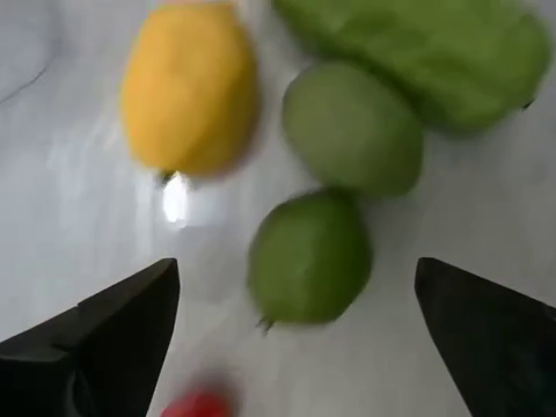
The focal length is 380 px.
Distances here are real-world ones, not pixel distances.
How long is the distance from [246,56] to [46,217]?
0.403ft

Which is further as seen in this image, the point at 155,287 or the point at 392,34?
the point at 392,34

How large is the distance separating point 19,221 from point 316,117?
15.0 centimetres

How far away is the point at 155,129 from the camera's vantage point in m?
0.131

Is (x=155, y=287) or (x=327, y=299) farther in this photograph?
(x=327, y=299)

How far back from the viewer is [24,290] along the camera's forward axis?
17.7 cm

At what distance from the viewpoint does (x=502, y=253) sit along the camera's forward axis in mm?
182

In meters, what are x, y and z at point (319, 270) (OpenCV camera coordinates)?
(0.016, 0.024, 0.144)

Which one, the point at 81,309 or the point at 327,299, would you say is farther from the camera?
the point at 327,299

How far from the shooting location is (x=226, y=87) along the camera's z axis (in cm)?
13.5

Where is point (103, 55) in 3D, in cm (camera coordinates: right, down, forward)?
(-8.4, -7.4, 17.6)

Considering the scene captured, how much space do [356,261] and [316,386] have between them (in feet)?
0.234

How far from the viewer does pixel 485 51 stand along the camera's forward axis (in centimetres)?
13.9

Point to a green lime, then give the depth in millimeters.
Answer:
(308,255), 143 millimeters

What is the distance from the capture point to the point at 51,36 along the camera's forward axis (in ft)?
0.576

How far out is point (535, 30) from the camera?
141mm

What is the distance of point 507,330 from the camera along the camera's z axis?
2.88 inches

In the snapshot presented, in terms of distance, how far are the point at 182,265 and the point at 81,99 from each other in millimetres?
94
